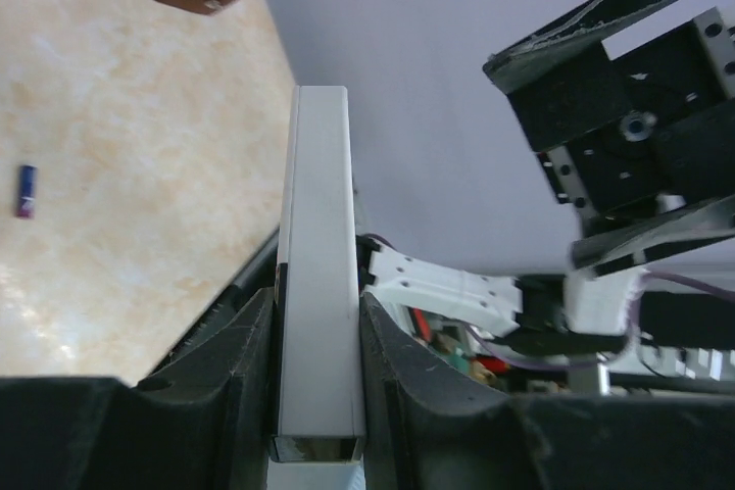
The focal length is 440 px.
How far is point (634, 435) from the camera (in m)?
0.031
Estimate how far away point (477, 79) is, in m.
0.667
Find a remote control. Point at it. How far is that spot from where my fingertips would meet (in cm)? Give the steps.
Where the fingertips would meet: at (314, 302), depth: about 14.9 cm
Remote control: at (319, 255), depth: about 13.7 cm
Forward = object depth - fingertip depth = 13.7 - 14.9 = -1.2 cm
Right of the fingertips: about 0.1 cm
Down from the fingertips: about -1.6 cm
Straight-line distance = sqrt(forward^2 + right^2 + down^2) = sqrt((-1.2)^2 + 0.1^2 + (-1.6)^2) = 2.0 cm
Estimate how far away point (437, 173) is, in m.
0.784
